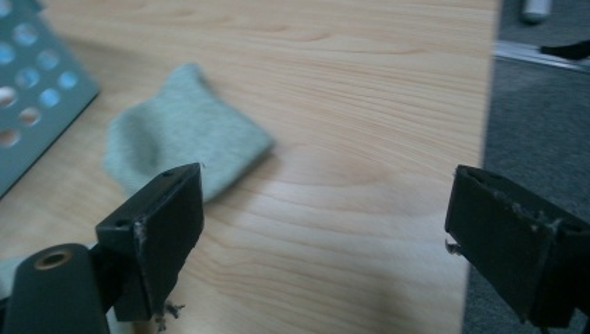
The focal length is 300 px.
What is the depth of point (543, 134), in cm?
93.8
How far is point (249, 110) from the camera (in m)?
0.188
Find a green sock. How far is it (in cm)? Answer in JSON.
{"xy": [184, 137], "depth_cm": 16.4}
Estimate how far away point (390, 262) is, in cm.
13.5
